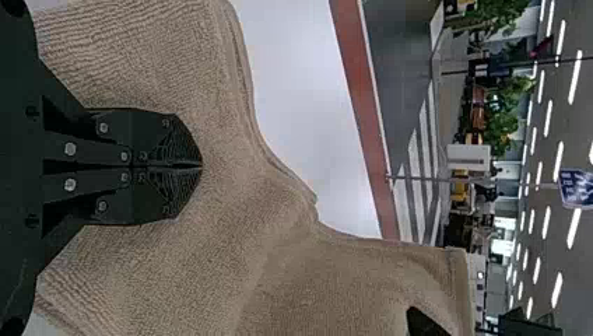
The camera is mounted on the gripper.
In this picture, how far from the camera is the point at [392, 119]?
12 ft.
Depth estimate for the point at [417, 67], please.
15 ft.
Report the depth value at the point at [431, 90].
19 ft.
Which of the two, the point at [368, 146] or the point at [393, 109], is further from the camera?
The point at [393, 109].
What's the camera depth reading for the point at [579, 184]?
8 ft.
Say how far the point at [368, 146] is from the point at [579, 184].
6 ft.
